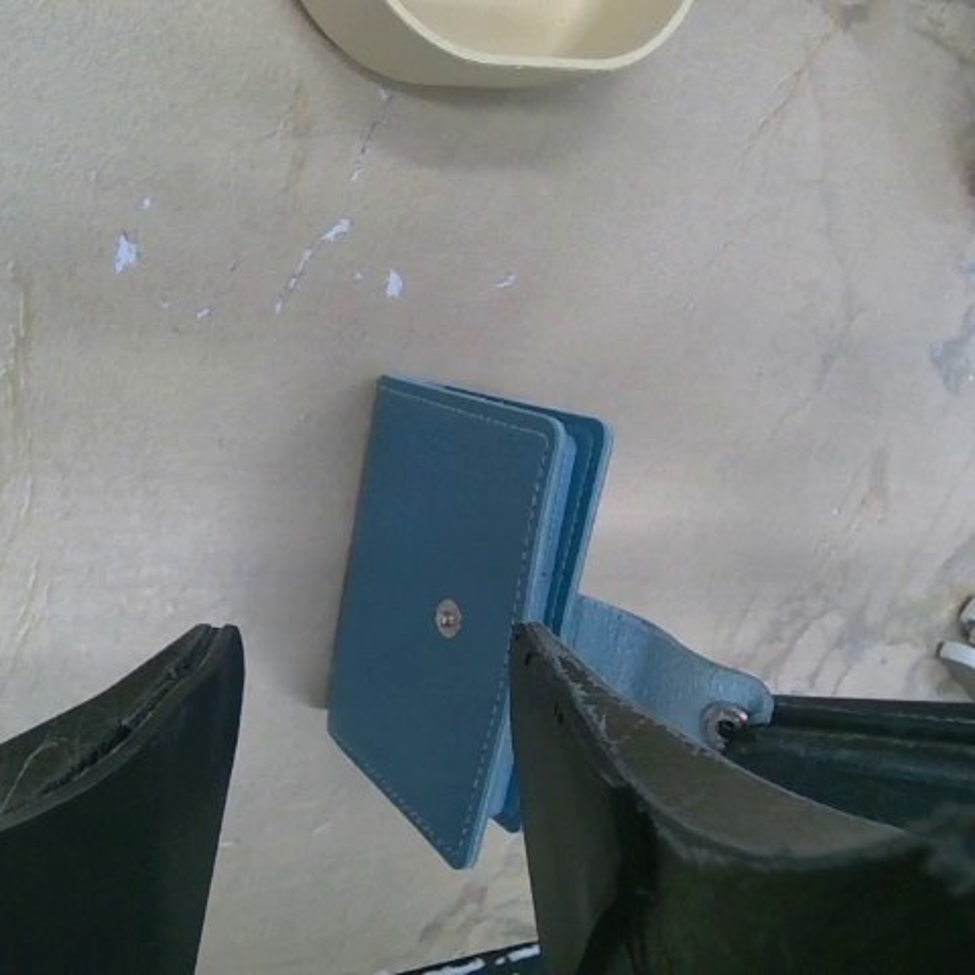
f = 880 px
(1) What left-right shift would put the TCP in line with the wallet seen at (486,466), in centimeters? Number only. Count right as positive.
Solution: 2.3
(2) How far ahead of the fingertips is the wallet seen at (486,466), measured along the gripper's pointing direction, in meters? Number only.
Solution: 0.063
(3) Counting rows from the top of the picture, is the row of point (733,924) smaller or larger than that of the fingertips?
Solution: larger
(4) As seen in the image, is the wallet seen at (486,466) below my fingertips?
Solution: no
